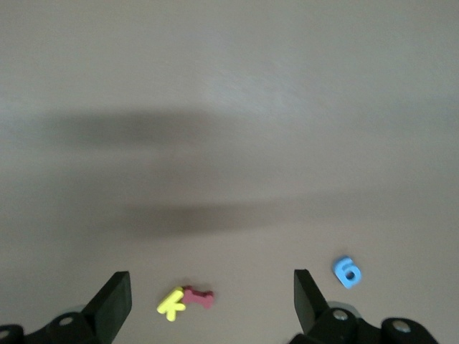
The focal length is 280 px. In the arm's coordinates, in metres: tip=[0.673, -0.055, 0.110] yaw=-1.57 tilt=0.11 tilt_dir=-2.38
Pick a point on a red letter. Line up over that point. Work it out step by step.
Red letter: pixel (199, 296)
Going straight down, the gripper lands at: (210, 211)
Gap right in the picture: about -0.014 m
Gap up in the picture: about -0.090 m
Picture right, in the arm's axes = (cos(yaw), sin(yaw)) = (cos(-1.57), sin(-1.57)) = (0.001, -1.000)
Picture up, in the arm's axes = (-sin(yaw), cos(yaw)) = (1.000, 0.001)
Move = gap right * picture right + gap up * picture up = -0.014 * (0.001, -1.000) + (-0.090) * (1.000, 0.001) = (-0.090, 0.014) m
Goal = tip + move = (0.673, -0.055) + (-0.090, 0.014) = (0.583, -0.041) m
Distance to move = sqrt((-0.090)^2 + 0.014^2) = 0.091 m
Lined up before the move (within 0.02 m)? 0.091 >= 0.02, so no
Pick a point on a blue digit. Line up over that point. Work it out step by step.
Blue digit: pixel (348, 272)
Going straight down, the gripper lands at: (210, 211)
Gap right in the picture: about 0.148 m
Gap up in the picture: about -0.075 m
Picture right, in the arm's axes = (cos(yaw), sin(yaw)) = (cos(-1.57), sin(-1.57)) = (0.001, -1.000)
Picture up, in the arm's axes = (-sin(yaw), cos(yaw)) = (1.000, 0.001)
Move = gap right * picture right + gap up * picture up = 0.148 * (0.001, -1.000) + (-0.075) * (1.000, 0.001) = (-0.075, -0.148) m
Goal = tip + move = (0.673, -0.055) + (-0.075, -0.148) = (0.598, -0.203) m
Distance to move = sqrt((-0.075)^2 + (-0.148)^2) = 0.166 m
Lined up before the move (within 0.02 m)? 0.166 >= 0.02, so no
